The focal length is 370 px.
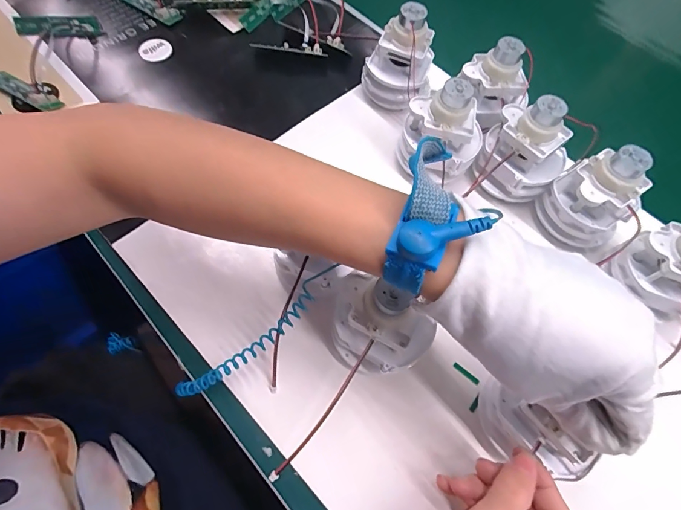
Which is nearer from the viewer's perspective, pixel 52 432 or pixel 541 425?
pixel 541 425

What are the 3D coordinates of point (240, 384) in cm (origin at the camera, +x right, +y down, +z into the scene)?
(-7.2, 9.3, 26.9)

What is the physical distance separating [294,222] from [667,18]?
1978mm

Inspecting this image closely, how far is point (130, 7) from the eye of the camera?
1.447 feet

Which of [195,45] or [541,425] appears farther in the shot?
[195,45]

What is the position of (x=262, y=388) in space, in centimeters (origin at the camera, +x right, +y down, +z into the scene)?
(-5.6, 9.6, 26.9)

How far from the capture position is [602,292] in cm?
16.5

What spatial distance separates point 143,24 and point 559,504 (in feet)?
1.88

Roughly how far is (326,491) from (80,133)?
252 millimetres

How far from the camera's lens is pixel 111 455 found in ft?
0.99

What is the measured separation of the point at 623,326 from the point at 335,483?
0.20m

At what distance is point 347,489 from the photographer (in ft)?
0.82

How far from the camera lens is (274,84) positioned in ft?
1.45

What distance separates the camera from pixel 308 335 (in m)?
0.28

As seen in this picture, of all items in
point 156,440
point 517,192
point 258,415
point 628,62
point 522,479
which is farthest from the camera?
point 628,62

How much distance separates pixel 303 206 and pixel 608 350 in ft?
0.45

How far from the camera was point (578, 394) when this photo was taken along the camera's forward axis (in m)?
0.16

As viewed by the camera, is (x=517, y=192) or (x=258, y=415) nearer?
(x=258, y=415)

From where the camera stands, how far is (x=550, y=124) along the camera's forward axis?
29.5 centimetres

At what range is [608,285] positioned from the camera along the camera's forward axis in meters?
0.17

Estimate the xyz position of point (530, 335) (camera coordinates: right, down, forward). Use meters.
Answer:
(0.079, 0.033, 0.156)

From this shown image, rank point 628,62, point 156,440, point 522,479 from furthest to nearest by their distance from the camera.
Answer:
1. point 628,62
2. point 156,440
3. point 522,479

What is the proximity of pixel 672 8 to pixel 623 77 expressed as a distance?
0.930 feet
